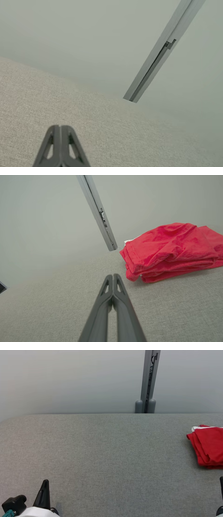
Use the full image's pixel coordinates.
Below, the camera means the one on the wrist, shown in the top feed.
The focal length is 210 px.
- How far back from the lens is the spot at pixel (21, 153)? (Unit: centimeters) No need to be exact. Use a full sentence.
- Relative to the camera, the spot at pixel (21, 153) sits at a depth of 21 cm.
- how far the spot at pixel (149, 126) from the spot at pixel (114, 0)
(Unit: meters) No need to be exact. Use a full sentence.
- The vector from the spot at pixel (149, 126) to the spot at pixel (114, 0) has a length of 0.45 m.
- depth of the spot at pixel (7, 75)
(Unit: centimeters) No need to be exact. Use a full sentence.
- Seen from the camera, the spot at pixel (7, 75) lies at a depth of 36 cm.
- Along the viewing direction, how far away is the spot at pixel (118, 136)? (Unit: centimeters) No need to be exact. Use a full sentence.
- In camera coordinates, the spot at pixel (118, 136) has a depth of 33 cm.
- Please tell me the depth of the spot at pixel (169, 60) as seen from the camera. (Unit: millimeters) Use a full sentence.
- Relative to the camera, the spot at pixel (169, 60) sits at a depth of 824 mm.
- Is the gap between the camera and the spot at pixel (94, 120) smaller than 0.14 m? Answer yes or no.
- No
